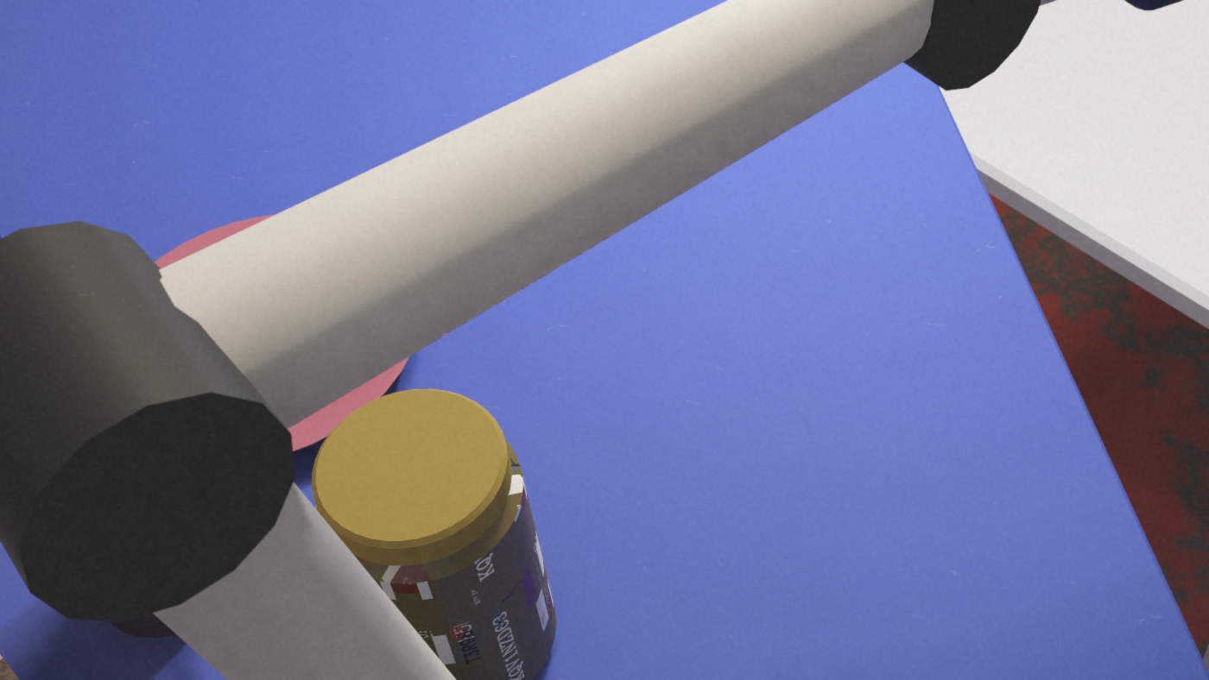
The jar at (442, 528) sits 570 mm from the camera.
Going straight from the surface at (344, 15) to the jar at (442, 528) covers 508 mm.
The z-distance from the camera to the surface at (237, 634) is 341 mm.
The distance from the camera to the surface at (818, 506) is 711 mm.
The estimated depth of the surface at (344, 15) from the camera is 989 mm.
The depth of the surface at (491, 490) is 580 mm.
